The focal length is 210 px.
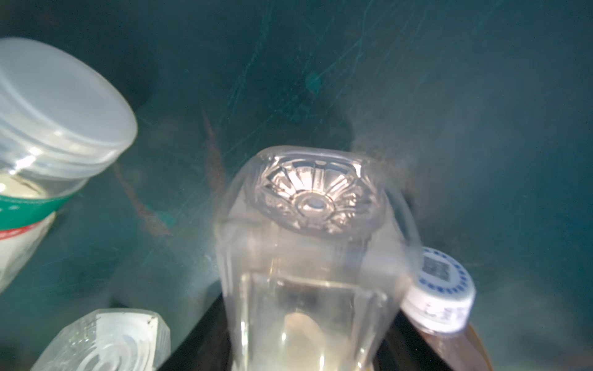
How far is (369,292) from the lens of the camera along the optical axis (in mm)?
71

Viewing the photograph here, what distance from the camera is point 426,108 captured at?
99mm

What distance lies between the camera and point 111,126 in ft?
0.248

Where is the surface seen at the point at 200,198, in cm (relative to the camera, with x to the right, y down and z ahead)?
(-5.4, 1.4, 11.4)

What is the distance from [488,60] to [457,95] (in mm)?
17

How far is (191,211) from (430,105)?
0.438 feet

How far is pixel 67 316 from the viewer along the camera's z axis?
14.7 cm

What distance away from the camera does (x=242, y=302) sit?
0.070 meters

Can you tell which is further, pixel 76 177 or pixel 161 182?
pixel 161 182

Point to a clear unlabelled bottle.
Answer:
(308, 250)

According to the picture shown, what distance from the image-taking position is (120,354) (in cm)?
12.6

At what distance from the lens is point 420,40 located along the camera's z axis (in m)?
0.088

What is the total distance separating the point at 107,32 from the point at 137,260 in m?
0.117

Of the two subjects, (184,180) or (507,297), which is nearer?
(184,180)

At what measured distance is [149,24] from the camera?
8.4cm

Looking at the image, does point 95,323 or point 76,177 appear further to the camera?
point 95,323

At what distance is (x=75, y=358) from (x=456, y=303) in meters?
0.204

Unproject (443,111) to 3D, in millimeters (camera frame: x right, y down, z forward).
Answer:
(70, -26, 99)
